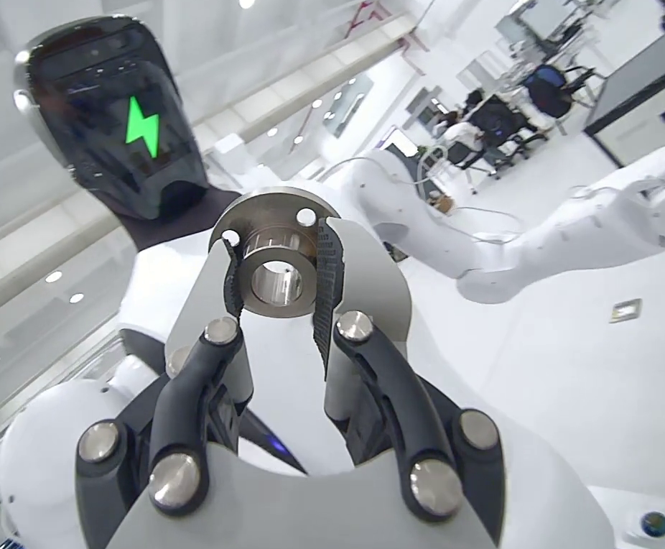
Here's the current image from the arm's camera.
Can you tell me whether pixel (522, 246) or the metal flange at (266, 209) is closer to the camera? Use a full sentence.
Of pixel (522, 246) and the metal flange at (266, 209), the camera is closer to the metal flange at (266, 209).
Which one is less deep in the scene, pixel (412, 205) or pixel (451, 314)? Use a full sentence.
Comparing pixel (412, 205) and pixel (451, 314), the smaller distance from the camera belongs to pixel (412, 205).
Judge whether pixel (300, 486) lies more than 4.2 cm away from the camera.
Yes
Farther one, pixel (513, 412) or pixel (304, 27)? Use a full sentence.
For pixel (513, 412) versus pixel (304, 27), the deeper object is pixel (304, 27).
From where this photo was taken, how far away is pixel (137, 8)? Give it in centimeters. Use a full sentence.
In this image, the depth of pixel (137, 8) is roughly 269.7 cm.
From the metal flange at (266, 209), how far is pixel (522, 246)? Give it in centimeters. Use a full sentence.
The 3D distance between the metal flange at (266, 209) and pixel (522, 246) comes to 52.5 cm.
Let me check the distance from pixel (300, 486) to pixel (304, 27). Give it in centimeters. Use a full sentence.
A string stretched from pixel (300, 486) to pixel (304, 27) would measure 572.0 cm.
Could you work out the distance between pixel (412, 205) and pixel (513, 412)? Give it in centimeters. Use a full sentence.
Between pixel (412, 205) and pixel (513, 412), the distance is 138.6 cm.
